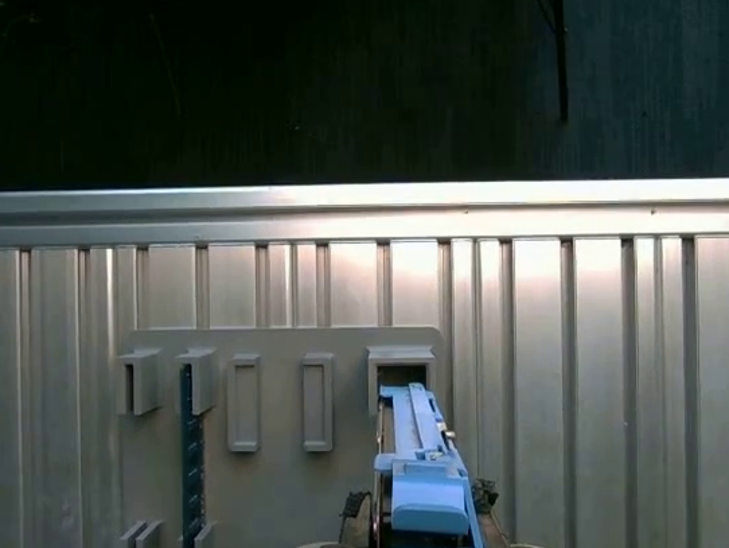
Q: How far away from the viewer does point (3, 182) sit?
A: About 1198 millimeters from the camera.
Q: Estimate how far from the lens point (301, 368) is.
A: I'd say 334 millimeters.
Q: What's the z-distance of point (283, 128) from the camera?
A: About 1166 millimeters.
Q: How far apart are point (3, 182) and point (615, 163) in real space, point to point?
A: Just about 1337 millimeters.
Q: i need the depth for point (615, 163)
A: It's roughly 1118 millimeters from the lens.
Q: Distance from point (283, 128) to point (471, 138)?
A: Straight line: 406 millimeters.
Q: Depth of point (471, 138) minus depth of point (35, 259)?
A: About 783 millimeters further away.
